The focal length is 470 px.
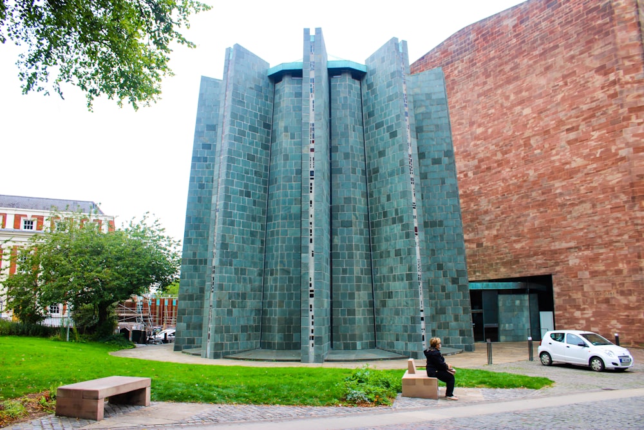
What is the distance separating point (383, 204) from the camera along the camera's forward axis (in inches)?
877

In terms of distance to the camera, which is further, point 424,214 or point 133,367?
point 424,214

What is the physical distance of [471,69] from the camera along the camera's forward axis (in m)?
34.5

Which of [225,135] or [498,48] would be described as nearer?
[225,135]

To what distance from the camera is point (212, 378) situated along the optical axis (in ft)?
41.3

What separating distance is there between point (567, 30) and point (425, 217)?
50.9 ft

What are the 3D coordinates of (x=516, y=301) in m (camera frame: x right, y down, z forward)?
(12.34, 5.47, 29.58)

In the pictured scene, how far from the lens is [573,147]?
27234mm

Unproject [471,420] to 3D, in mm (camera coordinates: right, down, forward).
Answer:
(2624, 3616, 8219)

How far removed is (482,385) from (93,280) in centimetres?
2282

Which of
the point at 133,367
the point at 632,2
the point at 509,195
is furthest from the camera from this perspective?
the point at 509,195

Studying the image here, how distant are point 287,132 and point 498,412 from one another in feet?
55.6

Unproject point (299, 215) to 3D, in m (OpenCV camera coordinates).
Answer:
(-1.08, 0.00, 21.97)

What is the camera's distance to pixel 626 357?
15.8 m

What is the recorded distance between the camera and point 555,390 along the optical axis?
11.9m

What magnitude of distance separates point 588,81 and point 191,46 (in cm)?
2351

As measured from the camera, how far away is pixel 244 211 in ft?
71.3

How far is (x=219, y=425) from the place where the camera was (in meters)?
7.73

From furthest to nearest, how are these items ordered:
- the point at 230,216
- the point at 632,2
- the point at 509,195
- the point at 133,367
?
the point at 509,195 > the point at 632,2 > the point at 230,216 > the point at 133,367

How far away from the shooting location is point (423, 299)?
2031cm

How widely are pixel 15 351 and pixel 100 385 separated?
11.8 meters

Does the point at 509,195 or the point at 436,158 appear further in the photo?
the point at 509,195

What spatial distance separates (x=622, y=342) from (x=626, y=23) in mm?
16974
